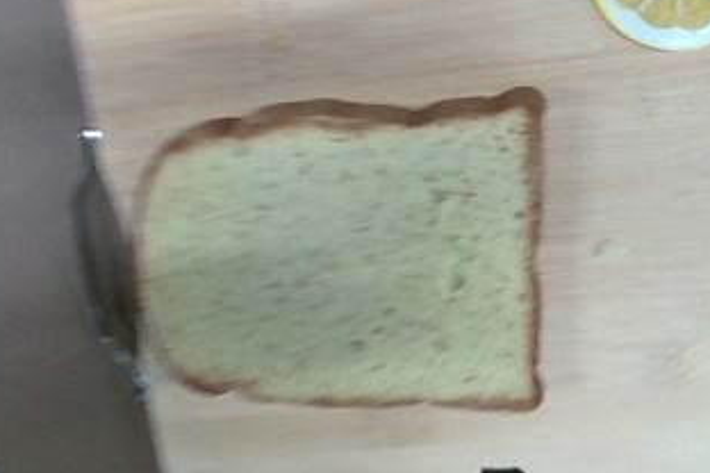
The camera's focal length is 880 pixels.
I need the width of the bread.
Options: 337 millimetres | 218 millimetres | 141 millimetres
=> 141 millimetres
